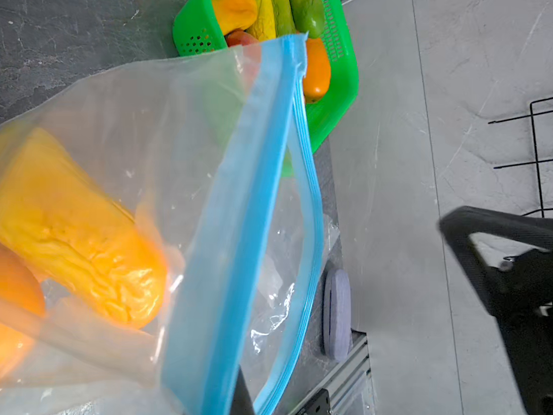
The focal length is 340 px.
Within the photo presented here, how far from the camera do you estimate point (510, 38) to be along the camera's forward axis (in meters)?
0.667

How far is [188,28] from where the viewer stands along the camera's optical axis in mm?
385

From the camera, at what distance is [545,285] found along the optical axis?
197 millimetres

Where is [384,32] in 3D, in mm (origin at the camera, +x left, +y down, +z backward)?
(-224, -357, -775)

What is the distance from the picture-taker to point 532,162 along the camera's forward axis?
0.670 meters

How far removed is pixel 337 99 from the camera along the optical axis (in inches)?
25.19

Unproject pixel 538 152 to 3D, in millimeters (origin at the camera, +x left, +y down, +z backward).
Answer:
(-435, -90, -665)

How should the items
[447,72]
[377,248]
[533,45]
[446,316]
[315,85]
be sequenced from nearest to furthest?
[315,85] → [533,45] → [447,72] → [446,316] → [377,248]

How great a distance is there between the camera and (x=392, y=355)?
2.750ft

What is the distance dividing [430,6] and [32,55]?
728 mm

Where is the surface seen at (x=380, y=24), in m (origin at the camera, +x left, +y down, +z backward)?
(-0.218, -0.375, -0.778)

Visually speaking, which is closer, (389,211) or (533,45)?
(533,45)

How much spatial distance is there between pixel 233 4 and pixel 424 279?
633 mm

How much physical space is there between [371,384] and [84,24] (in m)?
0.878

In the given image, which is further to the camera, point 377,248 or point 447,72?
point 377,248

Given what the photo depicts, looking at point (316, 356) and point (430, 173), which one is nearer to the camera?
point (316, 356)

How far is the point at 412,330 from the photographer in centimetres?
81.1

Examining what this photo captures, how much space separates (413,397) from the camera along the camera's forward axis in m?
0.824

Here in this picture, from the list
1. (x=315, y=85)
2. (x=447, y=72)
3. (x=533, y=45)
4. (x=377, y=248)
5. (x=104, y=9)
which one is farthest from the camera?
(x=377, y=248)

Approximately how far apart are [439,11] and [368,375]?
737 millimetres

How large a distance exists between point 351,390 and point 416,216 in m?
0.368

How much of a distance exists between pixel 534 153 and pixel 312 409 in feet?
1.834

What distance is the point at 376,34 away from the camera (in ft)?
2.575
